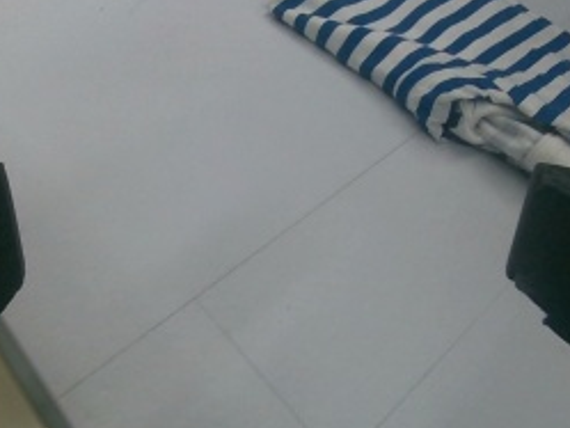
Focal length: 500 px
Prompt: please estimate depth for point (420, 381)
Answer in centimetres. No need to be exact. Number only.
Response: 22

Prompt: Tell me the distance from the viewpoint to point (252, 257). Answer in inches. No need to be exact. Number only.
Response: 9

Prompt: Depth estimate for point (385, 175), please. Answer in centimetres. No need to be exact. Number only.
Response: 28

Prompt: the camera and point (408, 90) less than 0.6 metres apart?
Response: yes

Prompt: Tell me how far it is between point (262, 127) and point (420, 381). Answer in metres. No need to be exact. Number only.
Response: 0.16

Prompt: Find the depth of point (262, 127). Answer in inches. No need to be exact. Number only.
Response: 11

